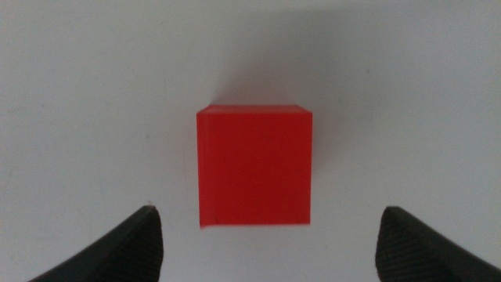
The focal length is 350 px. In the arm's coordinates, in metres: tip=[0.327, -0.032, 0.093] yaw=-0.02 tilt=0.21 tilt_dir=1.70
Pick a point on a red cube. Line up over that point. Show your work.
Red cube: at (254, 166)
Spot straight below the gripper: (268, 201)
Error right in the picture ≈ -0.005 m
Error up in the picture ≈ 0.015 m
Picture right, in the arm's axes = (cos(yaw), sin(yaw)) = (cos(-0.02), sin(-0.02)) = (1.000, -0.020)
Picture up, in the arm's axes = (-sin(yaw), cos(yaw)) = (0.020, 1.000)
Move = error right × picture right + error up × picture up = -0.005 × (1.000, -0.020) + 0.015 × (0.020, 1.000) = (-0.005, 0.015) m
New position = tip + move = (0.327, -0.032) + (-0.005, 0.015) = (0.322, -0.017) m
Length of the move = √((-0.005)² + 0.015²) = 0.016 m
Lined up before moving (within 0.02 m)? 0.016 < 0.02, so yes
